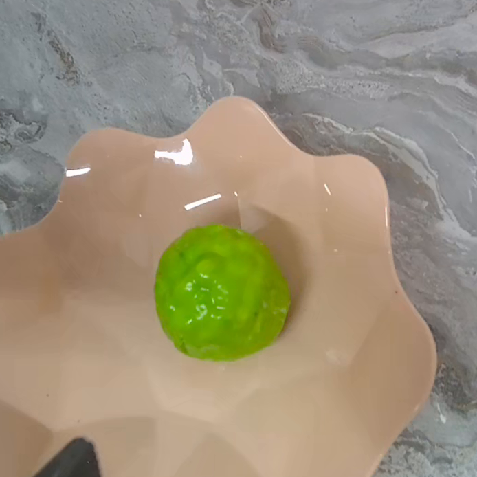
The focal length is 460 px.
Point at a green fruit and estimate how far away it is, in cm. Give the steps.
Position in the image: (220, 285)
Edges: (156, 303), (286, 281)
Size in pixels = sqrt((286 - 156)**2 + (303 - 281)**2) = 132 px
True size ~ 6.8 cm
Distance from the camera = focal length * true size / size in pixels = 460 * 6.8 / 132 = 23.7 cm
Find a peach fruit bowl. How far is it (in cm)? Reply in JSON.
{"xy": [238, 451], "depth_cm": 24.4}
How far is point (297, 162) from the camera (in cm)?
28.1
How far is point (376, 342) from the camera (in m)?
0.23
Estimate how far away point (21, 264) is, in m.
0.27
